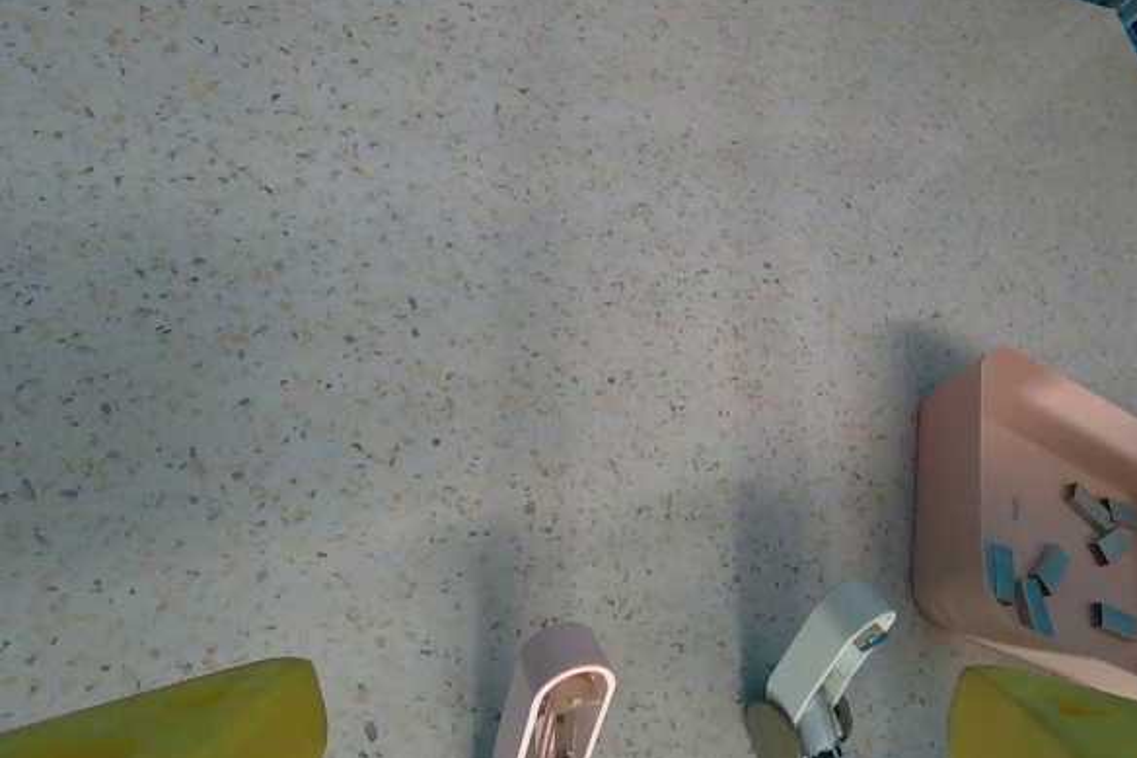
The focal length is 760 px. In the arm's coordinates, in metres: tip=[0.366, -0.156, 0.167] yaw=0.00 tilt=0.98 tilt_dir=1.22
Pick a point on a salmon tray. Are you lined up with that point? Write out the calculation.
Salmon tray: at (953, 486)
Where the gripper would land if lowered vertically: (391, 735)
Error right in the picture ~ 0.216 m
Error up in the picture ~ 0.104 m
Picture right, in the arm's axes = (cos(yaw), sin(yaw)) = (cos(0.00), sin(0.00)) = (1.000, 0.000)
Picture up, in the arm's axes = (-sin(yaw), cos(yaw)) = (0.000, 1.000)
Move = error right * picture right + error up * picture up = 0.216 * (1.000, 0.000) + 0.104 * (0.000, 1.000) = (0.216, 0.104) m
Target = tip + move = (0.366, -0.156) + (0.216, 0.104) = (0.582, -0.052) m
Length of the move = sqrt(0.216**2 + 0.104**2) = 0.240 m
Lined up (within 0.02 m)? 0.240 >= 0.02, so no
